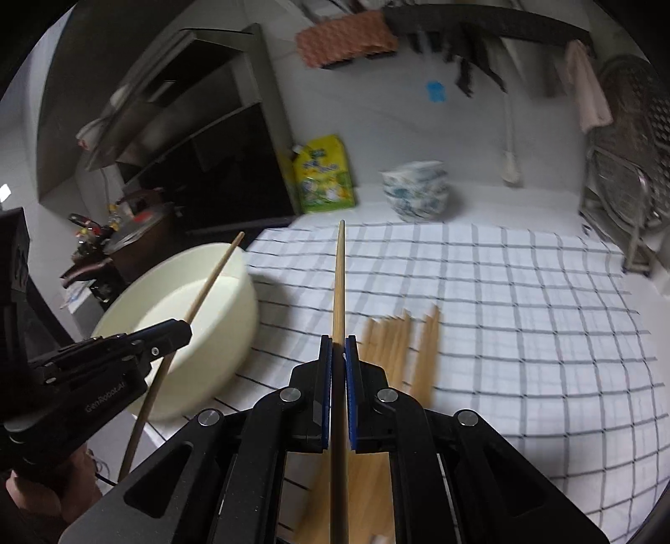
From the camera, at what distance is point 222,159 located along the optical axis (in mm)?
548

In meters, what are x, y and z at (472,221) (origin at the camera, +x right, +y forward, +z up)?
(0.251, 0.418, 0.119)

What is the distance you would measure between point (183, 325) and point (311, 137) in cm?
52.8

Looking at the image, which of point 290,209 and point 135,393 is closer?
point 135,393

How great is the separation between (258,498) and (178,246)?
53.2 centimetres

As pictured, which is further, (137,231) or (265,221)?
(265,221)

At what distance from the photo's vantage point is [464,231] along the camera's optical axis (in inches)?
13.94

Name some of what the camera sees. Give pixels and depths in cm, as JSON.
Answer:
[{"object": "cloth", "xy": [458, 342], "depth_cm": 23.4}, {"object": "basin", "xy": [218, 335], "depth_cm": 22.0}]

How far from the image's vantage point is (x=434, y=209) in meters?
0.41

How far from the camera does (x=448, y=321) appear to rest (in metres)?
0.26

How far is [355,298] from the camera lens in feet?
1.06

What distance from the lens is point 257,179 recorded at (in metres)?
0.56

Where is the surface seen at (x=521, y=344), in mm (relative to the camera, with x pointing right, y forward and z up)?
(187, 207, -60)

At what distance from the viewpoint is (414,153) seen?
1.537ft

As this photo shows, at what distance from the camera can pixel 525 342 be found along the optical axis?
8.13 inches

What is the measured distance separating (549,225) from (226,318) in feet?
1.79

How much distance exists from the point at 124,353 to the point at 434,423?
0.477 ft

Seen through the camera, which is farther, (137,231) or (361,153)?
(361,153)
